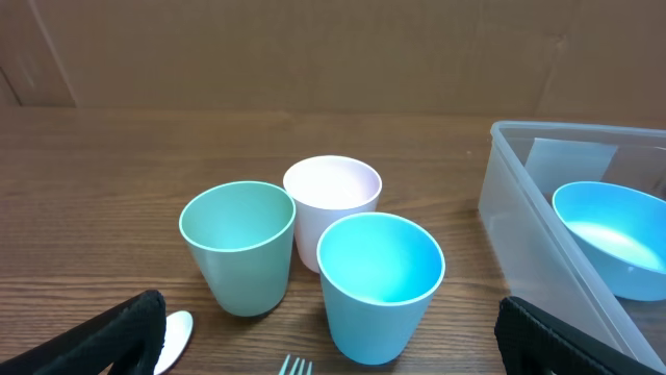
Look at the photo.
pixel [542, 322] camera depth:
8 cm
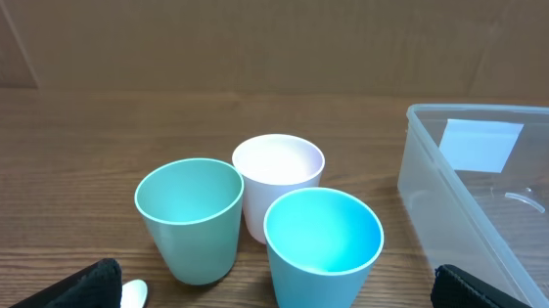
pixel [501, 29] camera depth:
53 cm
